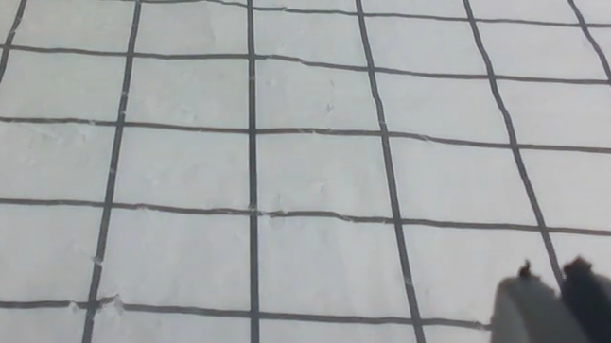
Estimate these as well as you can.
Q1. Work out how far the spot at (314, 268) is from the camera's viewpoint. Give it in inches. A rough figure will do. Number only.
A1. 10

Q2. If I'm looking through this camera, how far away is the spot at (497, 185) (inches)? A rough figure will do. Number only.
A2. 12

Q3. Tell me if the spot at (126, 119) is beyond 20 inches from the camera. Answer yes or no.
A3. No

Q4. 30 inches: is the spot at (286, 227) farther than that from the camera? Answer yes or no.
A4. No

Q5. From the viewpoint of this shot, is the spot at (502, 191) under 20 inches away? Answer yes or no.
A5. Yes

